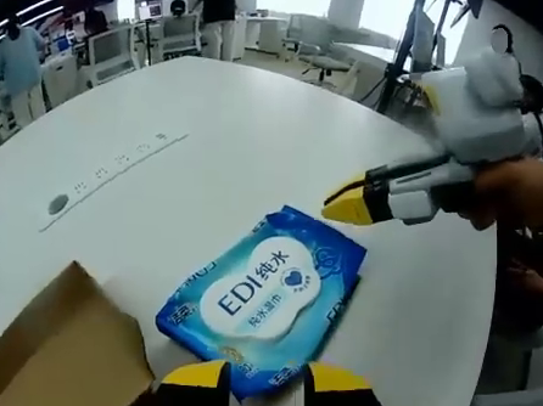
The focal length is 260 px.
The round white table at pixel (171, 184) and the surface at (402, 356): which one is nearer to the camera?
A. the surface at (402, 356)
B. the round white table at pixel (171, 184)
A
For this image, determine the depth of the surface at (294, 276).
A. 0.206 m
B. 0.348 m
C. 0.122 m
A
Camera-to-surface at (351, 293) range?
A. 0.352 m
B. 0.243 m
C. 0.511 m
D. 0.741 m
B
So how far away from us is the surface at (50, 280) in this picture?
A. 0.113 m
B. 0.210 m
B
